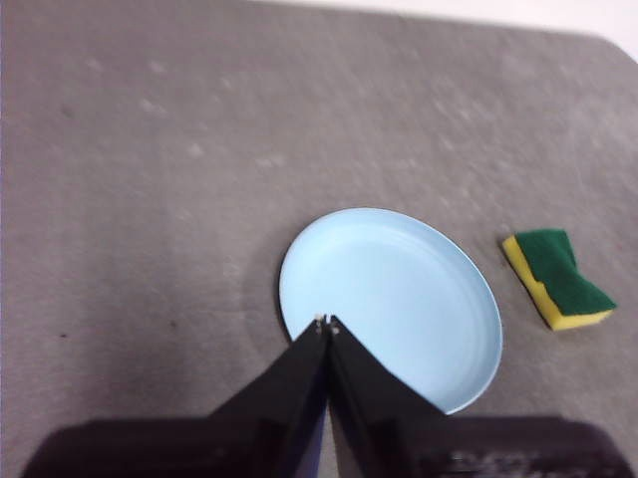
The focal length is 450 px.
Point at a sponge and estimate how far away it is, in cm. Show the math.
Pixel: (570, 303)
Edge pixels: (525, 232), (588, 323)
Size in pixels = √((588 - 525)² + (323 - 232)²) = 111 px
True size ≈ 10.9 cm
Distance from the camera = focal length × true size / size in pixels = 450 × 10.9 / 111 = 44.2 cm
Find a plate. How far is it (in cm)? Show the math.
Pixel: (375, 268)
Edge pixels: (290, 248), (500, 349)
Size in pixels = √((500 - 290)² + (349 - 248)²) = 233 px
True size ≈ 20.6 cm
Distance from the camera = focal length × true size / size in pixels = 450 × 20.6 / 233 = 39.8 cm
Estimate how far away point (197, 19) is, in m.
0.619
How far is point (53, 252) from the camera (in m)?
0.362
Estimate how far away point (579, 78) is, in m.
0.846
